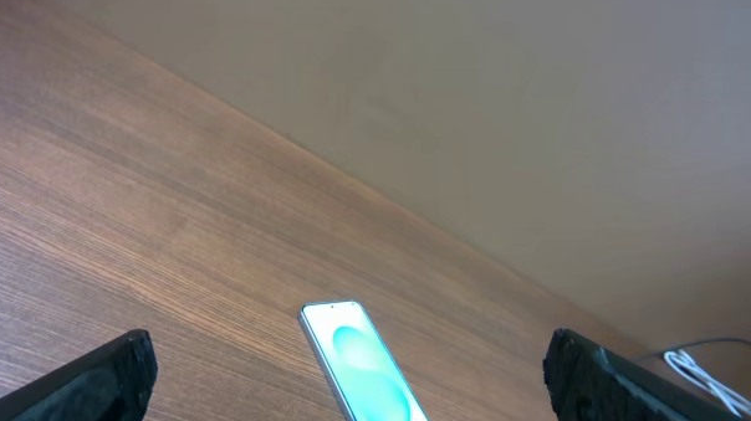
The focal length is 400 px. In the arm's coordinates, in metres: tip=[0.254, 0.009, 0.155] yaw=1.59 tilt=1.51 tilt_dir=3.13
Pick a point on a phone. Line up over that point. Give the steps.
Phone: pixel (379, 404)
Going straight down, the gripper lands: below the image
Error right in the image ≈ 0.126 m
Error up in the image ≈ 0.127 m
Image right, in the arm's axes = (cos(yaw), sin(yaw)) = (cos(1.59), sin(1.59)) = (-0.019, 1.000)
Image up, in the arm's axes = (-sin(yaw), cos(yaw)) = (-1.000, -0.019)
Move = error right · image right + error up · image up = 0.126 · (-0.019, 1.000) + 0.127 · (-1.000, -0.019) = (-0.129, 0.124) m
Goal = tip + move = (0.254, 0.009) + (-0.129, 0.124) = (0.125, 0.133) m
Distance to move = √((-0.129)² + 0.124²) = 0.179 m
Lined up to begin with (within 0.02 m)? 0.179 ≥ 0.02, so no
